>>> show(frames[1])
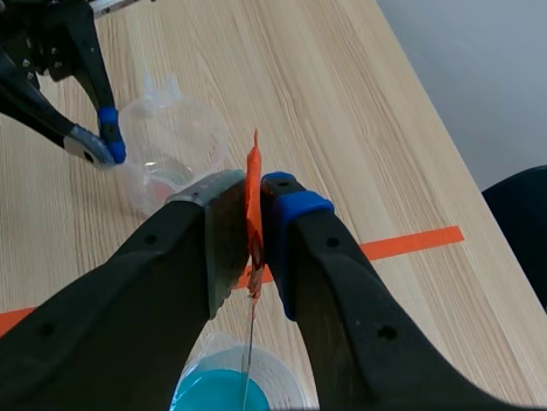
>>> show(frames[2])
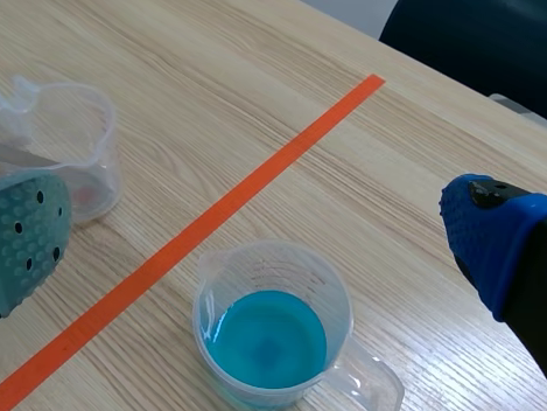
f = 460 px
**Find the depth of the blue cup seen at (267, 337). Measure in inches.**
Around 13 inches.

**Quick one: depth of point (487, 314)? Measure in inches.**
Depth: 14 inches.

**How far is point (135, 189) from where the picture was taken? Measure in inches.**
17 inches, roughly.

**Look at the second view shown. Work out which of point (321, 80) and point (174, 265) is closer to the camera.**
Point (174, 265) is nearer.

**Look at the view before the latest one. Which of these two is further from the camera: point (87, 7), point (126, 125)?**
Point (126, 125) is deeper.

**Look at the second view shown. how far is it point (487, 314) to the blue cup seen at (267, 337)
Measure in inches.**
Just about 7 inches.

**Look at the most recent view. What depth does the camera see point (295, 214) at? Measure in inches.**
Point (295, 214) sits about 16 inches away.

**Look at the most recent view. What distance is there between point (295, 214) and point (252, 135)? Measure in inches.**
Roughly 4 inches.

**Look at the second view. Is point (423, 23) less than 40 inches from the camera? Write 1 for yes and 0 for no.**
1

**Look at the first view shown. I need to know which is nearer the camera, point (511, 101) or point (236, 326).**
Point (236, 326) is nearer the lens.

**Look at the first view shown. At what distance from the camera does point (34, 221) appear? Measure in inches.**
I'd say 16 inches.

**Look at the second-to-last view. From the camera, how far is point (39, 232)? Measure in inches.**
Around 16 inches.

